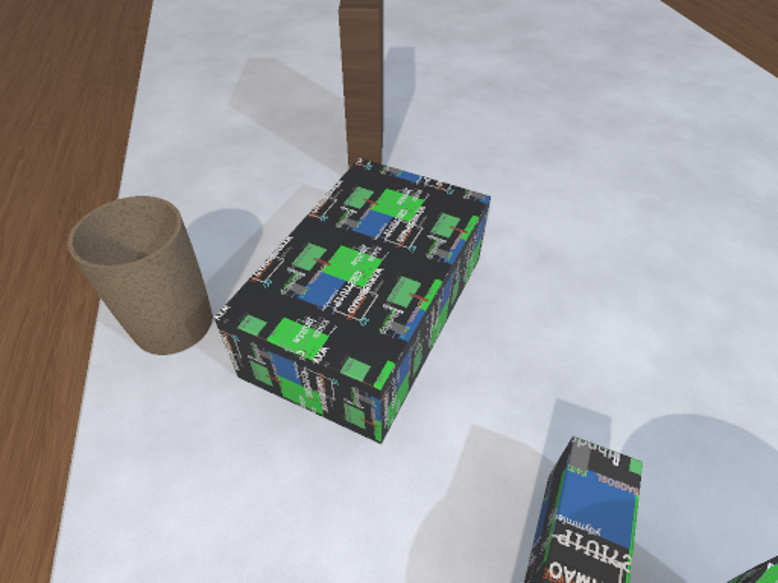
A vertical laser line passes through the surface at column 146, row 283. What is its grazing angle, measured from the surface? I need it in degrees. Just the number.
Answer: 1
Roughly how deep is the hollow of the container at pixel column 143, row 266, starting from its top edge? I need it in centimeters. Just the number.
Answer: 6.7
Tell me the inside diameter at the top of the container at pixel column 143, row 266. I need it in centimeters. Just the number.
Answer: 4.6
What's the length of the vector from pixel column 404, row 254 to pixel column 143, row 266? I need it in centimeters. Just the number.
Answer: 11.9
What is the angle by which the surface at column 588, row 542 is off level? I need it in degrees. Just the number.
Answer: 0
